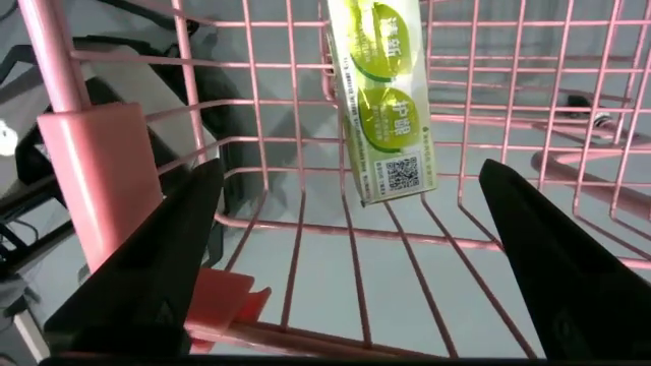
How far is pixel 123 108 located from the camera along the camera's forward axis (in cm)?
11.3

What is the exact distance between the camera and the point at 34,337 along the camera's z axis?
108.5cm

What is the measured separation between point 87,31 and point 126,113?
96.0cm

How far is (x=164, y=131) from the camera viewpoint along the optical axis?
2.038 feet

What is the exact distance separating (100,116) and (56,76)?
0.048 ft

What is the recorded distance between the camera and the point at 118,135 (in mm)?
110

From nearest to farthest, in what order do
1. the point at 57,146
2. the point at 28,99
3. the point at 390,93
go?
1. the point at 57,146
2. the point at 390,93
3. the point at 28,99

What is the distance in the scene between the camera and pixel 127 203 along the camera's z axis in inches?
4.58

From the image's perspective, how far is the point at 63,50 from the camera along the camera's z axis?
9.5 cm

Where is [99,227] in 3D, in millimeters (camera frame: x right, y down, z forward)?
(-74, 13, 110)

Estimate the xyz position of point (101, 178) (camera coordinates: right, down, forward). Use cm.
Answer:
(-7.0, -0.3, 10.6)

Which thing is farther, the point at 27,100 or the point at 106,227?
the point at 27,100

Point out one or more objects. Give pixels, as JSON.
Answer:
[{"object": "wire floor", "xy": [356, 272]}]

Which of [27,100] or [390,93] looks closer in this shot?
[390,93]

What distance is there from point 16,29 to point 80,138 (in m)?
1.15

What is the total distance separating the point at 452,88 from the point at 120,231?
737 mm

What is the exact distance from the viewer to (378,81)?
153 mm

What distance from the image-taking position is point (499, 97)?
708 millimetres
